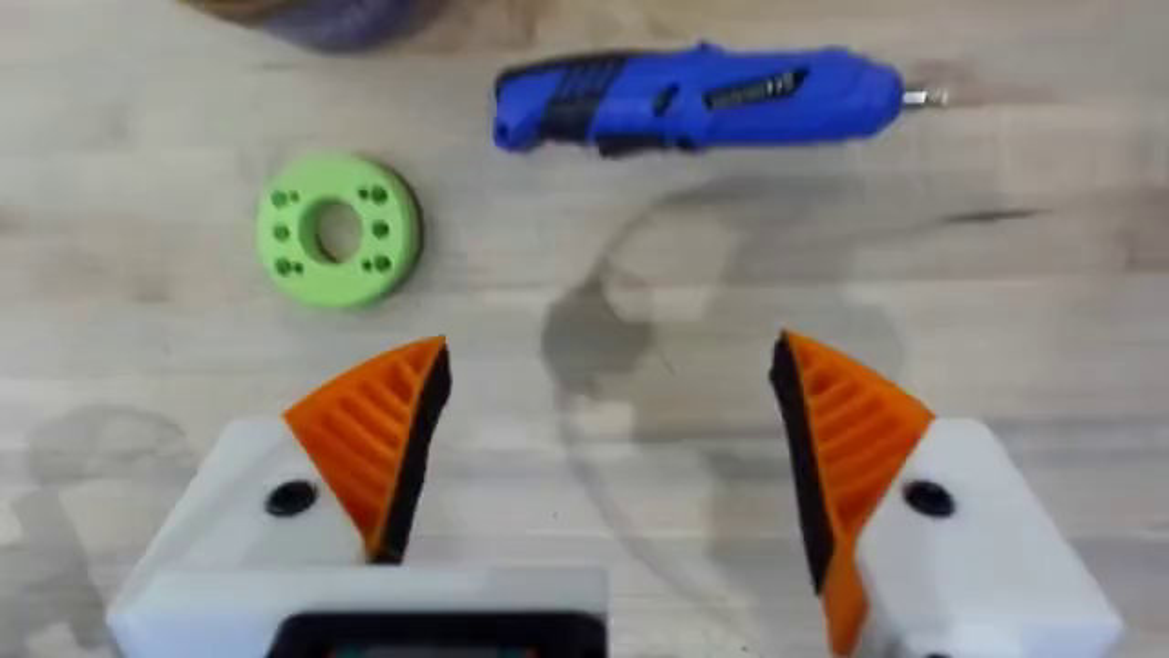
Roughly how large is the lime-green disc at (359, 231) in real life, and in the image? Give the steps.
Real size ≈ 9.1 cm
Edge pixels: (258, 231), (419, 231)
Apparent size = 419 − 258 = 161 px
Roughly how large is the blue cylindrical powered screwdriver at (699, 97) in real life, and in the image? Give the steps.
Real size ≈ 19.9 cm
Edge pixels: (498, 111), (904, 84)
Apparent size = √((904 − 498)² + (111 − 84)²) = 407 px
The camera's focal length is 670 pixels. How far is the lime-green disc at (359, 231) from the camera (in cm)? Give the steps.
Distance from the camera = focal length × real size ÷ apparent size = 670 × 9.1 ÷ 161 = 37.9 cm
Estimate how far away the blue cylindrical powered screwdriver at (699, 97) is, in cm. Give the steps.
Distance from the camera = focal length × real size ÷ apparent size = 670 × 19.9 ÷ 407 = 32.8 cm
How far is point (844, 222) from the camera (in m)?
0.363
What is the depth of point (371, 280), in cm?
36.9
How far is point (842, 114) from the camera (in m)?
0.321
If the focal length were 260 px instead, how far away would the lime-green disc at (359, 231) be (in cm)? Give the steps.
Distance from the camera = focal length × real size ÷ apparent size = 260 × 9.1 ÷ 161 = 14.7 cm
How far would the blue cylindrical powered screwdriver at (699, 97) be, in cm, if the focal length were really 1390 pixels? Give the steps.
Distance from the camera = focal length × real size ÷ apparent size = 1390 × 19.9 ÷ 407 = 68.0 cm
